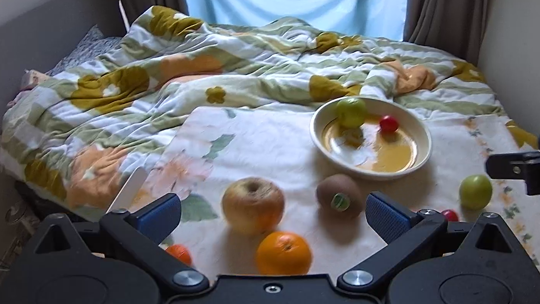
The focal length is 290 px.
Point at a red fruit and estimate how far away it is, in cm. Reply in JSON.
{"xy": [389, 125], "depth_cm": 45.4}
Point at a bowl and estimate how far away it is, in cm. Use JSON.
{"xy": [325, 115], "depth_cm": 48.1}
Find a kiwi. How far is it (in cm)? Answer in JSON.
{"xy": [338, 193], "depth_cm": 32.8}
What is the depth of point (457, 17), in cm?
123.1
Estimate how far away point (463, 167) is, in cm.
39.6
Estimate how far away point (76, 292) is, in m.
0.046
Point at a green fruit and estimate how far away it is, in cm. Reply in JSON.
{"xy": [475, 188], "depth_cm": 31.3}
